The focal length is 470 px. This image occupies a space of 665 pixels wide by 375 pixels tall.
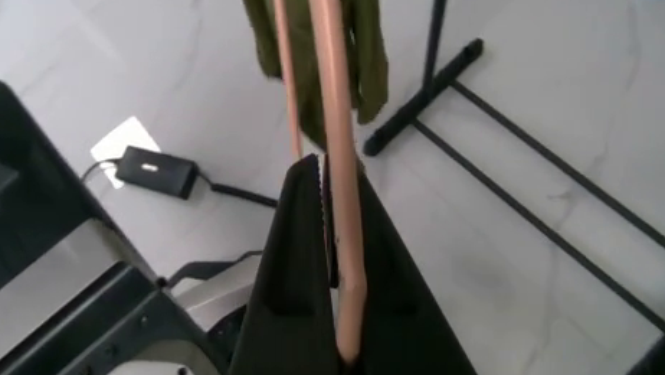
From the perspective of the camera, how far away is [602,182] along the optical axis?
1109 millimetres

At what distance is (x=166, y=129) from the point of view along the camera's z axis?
1231 millimetres

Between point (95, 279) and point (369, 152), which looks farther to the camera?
point (369, 152)

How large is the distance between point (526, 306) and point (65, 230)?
945 mm

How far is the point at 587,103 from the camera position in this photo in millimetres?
1167

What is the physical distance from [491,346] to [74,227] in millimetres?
900

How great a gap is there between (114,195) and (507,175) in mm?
984

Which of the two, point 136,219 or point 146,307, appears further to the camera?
point 136,219

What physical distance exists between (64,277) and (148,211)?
2.758 ft

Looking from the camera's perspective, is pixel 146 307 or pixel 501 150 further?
pixel 501 150

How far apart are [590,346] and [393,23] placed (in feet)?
2.932

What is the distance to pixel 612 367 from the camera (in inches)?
39.18

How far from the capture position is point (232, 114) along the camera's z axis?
1237 mm

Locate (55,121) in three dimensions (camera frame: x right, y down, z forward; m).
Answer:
(-0.797, -0.189, 1.257)

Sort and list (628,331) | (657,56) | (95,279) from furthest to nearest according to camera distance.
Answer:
1. (657,56)
2. (628,331)
3. (95,279)

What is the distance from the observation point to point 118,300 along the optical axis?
374 millimetres

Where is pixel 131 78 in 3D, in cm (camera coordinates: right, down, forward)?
(-58.1, -31.5, 128.8)

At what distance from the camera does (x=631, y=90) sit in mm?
1167

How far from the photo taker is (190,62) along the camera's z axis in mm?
1297

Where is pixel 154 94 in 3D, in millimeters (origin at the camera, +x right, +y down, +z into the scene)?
(-503, -263, 1267)

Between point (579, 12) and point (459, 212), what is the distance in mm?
615

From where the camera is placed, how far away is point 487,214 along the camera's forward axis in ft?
3.636

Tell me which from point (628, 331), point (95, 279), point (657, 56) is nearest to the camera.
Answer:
point (95, 279)
